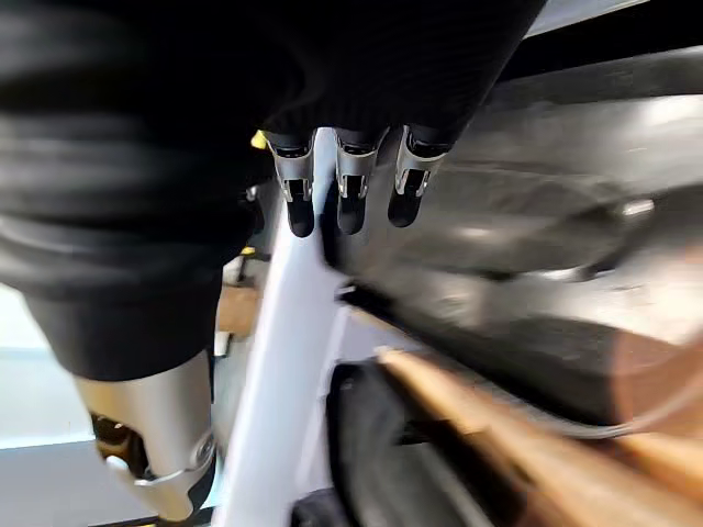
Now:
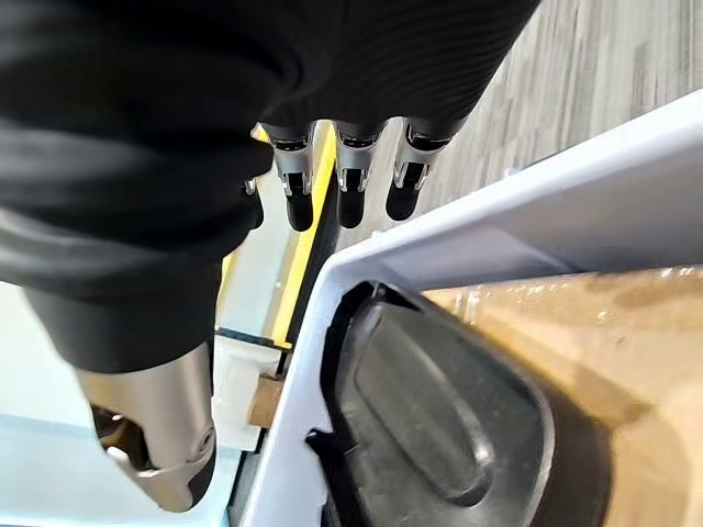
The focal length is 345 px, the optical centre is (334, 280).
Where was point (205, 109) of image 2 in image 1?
on the gripper
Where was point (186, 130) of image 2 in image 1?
on the gripper
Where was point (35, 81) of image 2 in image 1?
on the gripper
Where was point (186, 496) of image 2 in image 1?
on the gripper
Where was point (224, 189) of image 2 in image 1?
on the gripper
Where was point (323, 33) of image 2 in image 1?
on the gripper
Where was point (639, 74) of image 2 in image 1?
out of view
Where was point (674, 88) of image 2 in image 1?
out of view
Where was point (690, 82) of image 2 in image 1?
out of view
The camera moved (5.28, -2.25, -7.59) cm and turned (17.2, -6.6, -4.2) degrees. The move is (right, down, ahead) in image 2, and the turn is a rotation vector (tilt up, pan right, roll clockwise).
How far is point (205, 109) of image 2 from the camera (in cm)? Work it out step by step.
Same point in image 1: it moves with the camera, so can't triangulate
Estimated depth: about 5.0 cm
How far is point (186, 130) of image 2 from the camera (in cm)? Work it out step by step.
Same point in image 1: it moves with the camera, so can't triangulate
Estimated depth: about 5.0 cm
